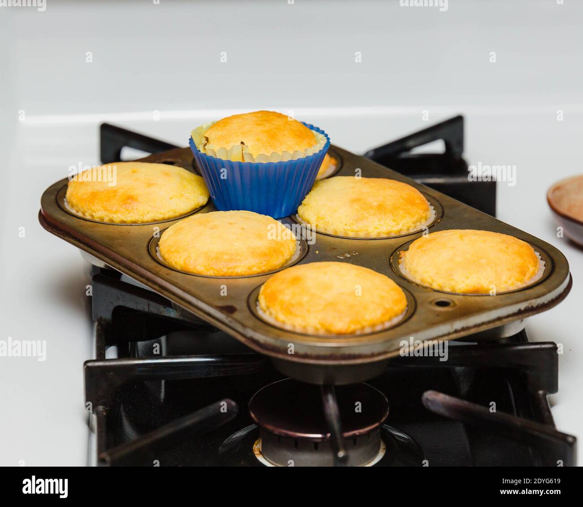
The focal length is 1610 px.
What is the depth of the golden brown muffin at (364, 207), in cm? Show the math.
Edges: (298, 206), (432, 215)
True span: about 6.3 cm
Span in the image = sqrt((432 - 298)^2 + (215 - 206)^2) = 134 px
Distance from the camera = focal length * true span / span in the image = 1610 * 6.3 / 134 = 75.7 cm
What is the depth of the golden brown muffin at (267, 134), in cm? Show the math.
Edges: (205, 145), (314, 134)
True span: about 5.2 cm
Span in the image = sqrt((314 - 205)^2 + (145 - 134)^2) = 110 px
Distance from the camera = focal length * true span / span in the image = 1610 * 5.2 / 110 = 76.1 cm
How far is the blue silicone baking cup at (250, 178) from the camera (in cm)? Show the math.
Edges: (189, 146), (329, 146)
True span: about 6.7 cm
Span in the image = 329 - 189 = 140 px
Distance from the camera = focal length * true span / span in the image = 1610 * 6.7 / 140 = 77.0 cm
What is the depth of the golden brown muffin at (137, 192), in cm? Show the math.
Edges: (65, 192), (209, 193)
True span: about 6.9 cm
Span in the image = sqrt((209 - 65)^2 + (193 - 192)^2) = 144 px
Distance from the camera = focal length * true span / span in the image = 1610 * 6.9 / 144 = 77.1 cm
